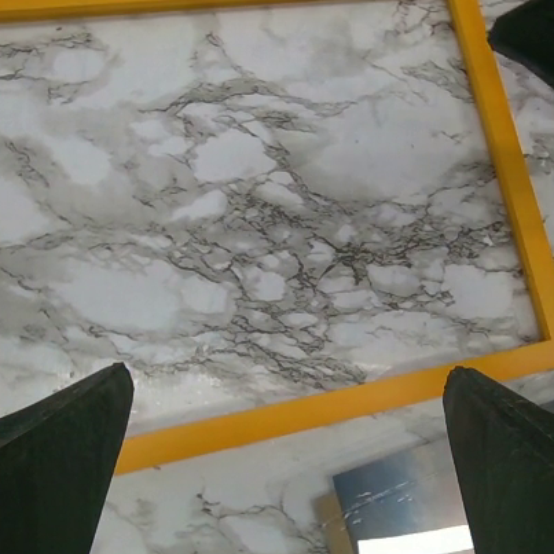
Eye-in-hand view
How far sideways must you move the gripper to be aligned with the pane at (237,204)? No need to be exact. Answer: left: 5 cm
